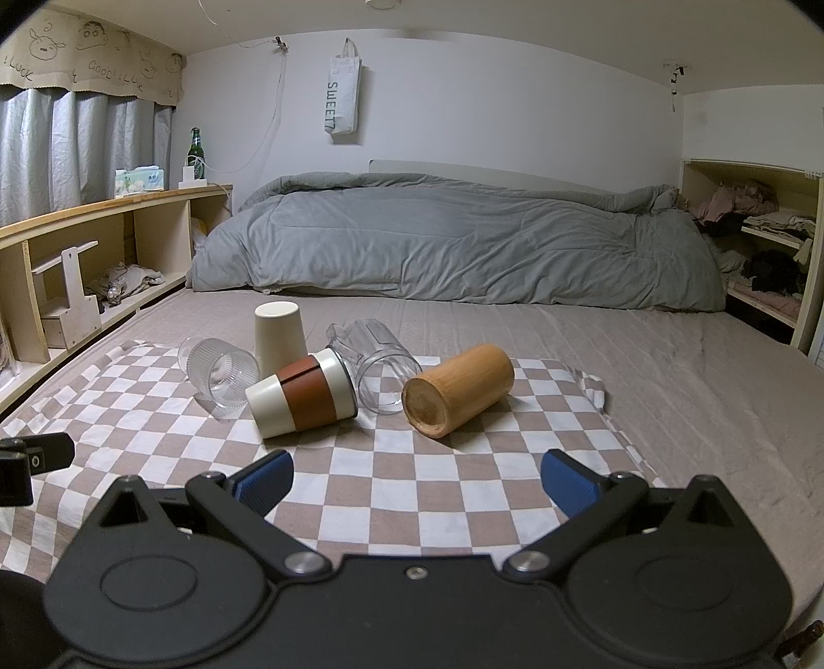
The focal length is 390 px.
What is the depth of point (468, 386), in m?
0.381
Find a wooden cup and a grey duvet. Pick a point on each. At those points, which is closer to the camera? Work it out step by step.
Wooden cup: at (450, 393), depth ≈ 36.5 cm
Grey duvet: at (393, 235), depth ≈ 106.4 cm
Depths: 36.5 < 106.4
Closer to the camera: wooden cup
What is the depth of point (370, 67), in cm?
110.9
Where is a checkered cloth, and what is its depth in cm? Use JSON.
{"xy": [376, 486], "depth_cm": 31.9}
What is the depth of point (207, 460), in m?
0.322
